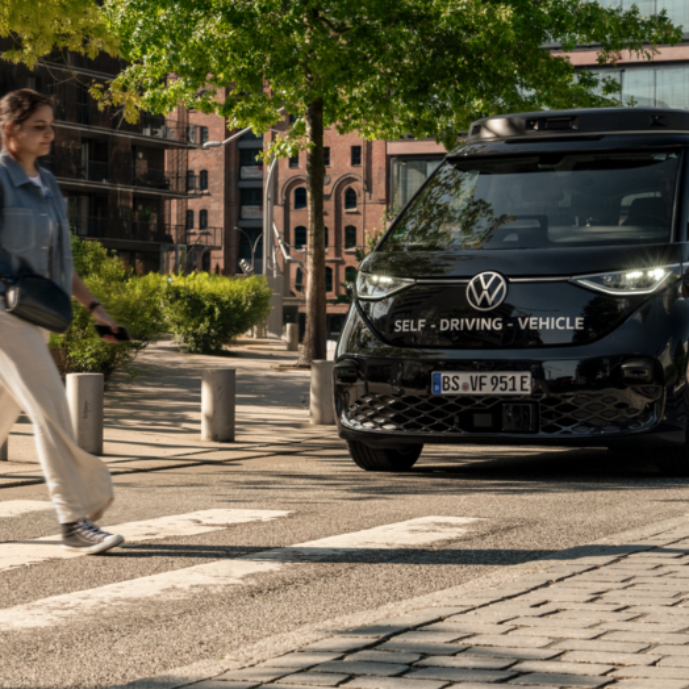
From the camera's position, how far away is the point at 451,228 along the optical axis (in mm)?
10665

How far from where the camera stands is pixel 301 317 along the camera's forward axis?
7851cm

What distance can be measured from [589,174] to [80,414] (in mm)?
3844

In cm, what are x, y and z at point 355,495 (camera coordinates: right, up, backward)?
(6, -85, -947)

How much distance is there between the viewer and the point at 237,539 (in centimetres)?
756

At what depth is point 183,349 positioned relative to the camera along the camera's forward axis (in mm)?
30335

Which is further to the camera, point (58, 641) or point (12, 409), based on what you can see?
point (12, 409)

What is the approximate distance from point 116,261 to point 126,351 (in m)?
1.97

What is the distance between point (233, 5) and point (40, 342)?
16.1 meters

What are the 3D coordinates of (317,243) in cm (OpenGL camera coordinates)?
(-39, 145, -2405)

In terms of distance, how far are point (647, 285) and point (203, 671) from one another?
5.72 metres

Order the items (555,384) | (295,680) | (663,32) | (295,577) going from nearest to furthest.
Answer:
(295,680) → (295,577) → (555,384) → (663,32)

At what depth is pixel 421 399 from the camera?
9.93m

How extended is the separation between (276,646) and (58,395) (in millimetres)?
2213

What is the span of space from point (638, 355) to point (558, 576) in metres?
3.52

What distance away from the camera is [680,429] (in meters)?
9.84

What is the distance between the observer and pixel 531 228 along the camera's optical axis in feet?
34.2

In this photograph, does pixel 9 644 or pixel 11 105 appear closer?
pixel 9 644

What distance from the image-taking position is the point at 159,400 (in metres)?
17.8

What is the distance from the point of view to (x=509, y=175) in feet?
35.4

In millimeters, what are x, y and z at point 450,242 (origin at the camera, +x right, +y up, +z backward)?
(668, 643, -10529)

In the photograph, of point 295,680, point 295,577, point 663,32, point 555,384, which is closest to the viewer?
point 295,680
